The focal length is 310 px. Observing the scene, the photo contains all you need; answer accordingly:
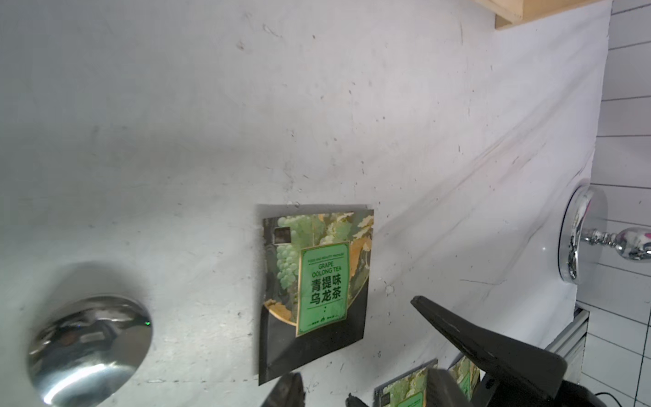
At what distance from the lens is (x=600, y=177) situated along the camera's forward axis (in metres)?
0.509

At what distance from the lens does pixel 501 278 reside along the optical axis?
337 mm

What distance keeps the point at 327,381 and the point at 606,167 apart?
599 mm

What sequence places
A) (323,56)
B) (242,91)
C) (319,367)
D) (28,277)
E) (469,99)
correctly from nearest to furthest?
(28,277) → (242,91) → (323,56) → (319,367) → (469,99)

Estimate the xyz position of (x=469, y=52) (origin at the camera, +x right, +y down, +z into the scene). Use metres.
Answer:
(0.121, -0.118, 0.249)

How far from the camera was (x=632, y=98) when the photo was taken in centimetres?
46.4

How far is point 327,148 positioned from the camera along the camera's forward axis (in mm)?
185

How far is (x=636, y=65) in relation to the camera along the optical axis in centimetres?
45.7

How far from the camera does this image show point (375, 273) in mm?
222

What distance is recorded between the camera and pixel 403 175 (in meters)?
0.224

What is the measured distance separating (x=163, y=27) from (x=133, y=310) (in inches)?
4.19

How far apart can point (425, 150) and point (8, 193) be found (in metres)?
0.223

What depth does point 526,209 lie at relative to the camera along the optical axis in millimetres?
351

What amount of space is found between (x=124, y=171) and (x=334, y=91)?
4.36 inches

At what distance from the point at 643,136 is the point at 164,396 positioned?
0.695 m

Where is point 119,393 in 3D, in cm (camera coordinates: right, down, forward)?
(-8.9, 7.8, 14.3)

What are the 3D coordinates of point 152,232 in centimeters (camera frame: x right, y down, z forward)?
(-7.4, 1.2, 14.2)

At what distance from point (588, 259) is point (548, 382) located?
414 millimetres

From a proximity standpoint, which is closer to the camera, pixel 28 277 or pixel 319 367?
pixel 28 277

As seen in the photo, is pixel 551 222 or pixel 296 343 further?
pixel 551 222

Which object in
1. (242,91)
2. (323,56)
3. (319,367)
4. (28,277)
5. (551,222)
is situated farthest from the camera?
(551,222)

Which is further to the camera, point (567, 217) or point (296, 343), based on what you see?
point (567, 217)

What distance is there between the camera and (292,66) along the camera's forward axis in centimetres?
16.6
